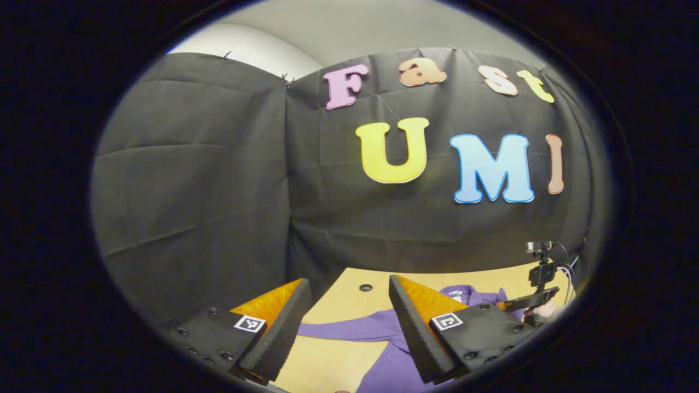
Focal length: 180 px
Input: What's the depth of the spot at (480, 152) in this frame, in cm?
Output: Roughly 61.5 cm from the viewpoint.
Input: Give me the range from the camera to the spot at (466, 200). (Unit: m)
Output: Approximately 0.670 m.
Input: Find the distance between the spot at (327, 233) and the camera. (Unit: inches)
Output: It's 42.0 in away.
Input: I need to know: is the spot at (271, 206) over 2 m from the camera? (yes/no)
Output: No.
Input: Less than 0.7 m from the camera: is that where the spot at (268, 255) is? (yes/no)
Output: No.
